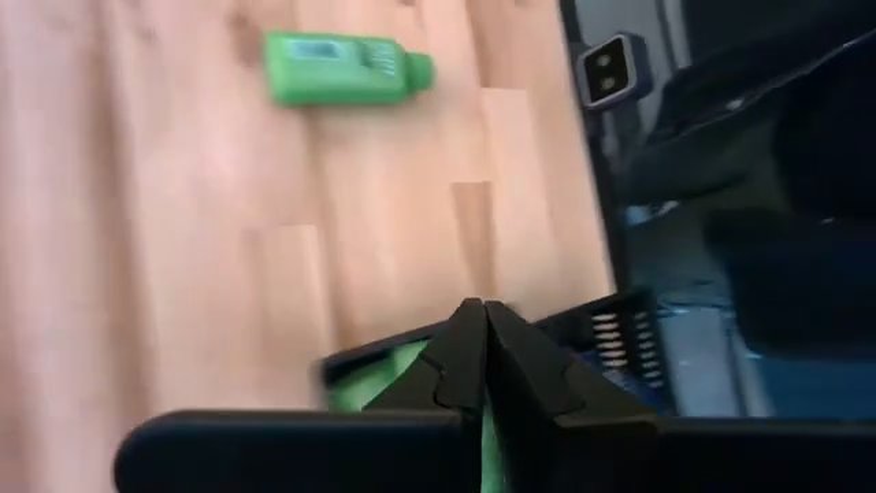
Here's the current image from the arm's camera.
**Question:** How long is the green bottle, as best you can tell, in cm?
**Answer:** 10.5 cm

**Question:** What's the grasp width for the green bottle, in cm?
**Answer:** 3.9 cm

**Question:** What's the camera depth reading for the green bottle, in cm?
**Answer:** 25.2 cm

